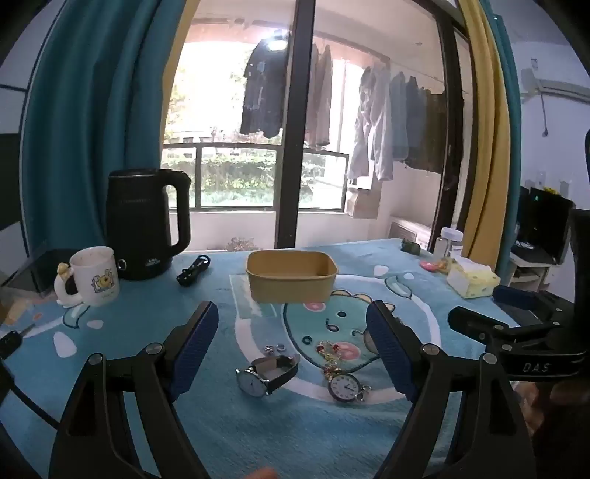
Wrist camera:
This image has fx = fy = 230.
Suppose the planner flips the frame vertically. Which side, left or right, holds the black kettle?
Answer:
left
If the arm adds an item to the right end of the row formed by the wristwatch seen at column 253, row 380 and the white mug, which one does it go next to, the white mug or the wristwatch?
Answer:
the wristwatch
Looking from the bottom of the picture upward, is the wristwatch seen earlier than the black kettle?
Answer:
yes
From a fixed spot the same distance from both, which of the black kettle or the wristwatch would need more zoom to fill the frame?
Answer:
the wristwatch
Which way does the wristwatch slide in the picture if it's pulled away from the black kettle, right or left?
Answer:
right
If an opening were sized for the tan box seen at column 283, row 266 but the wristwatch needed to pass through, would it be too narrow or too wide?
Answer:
too wide
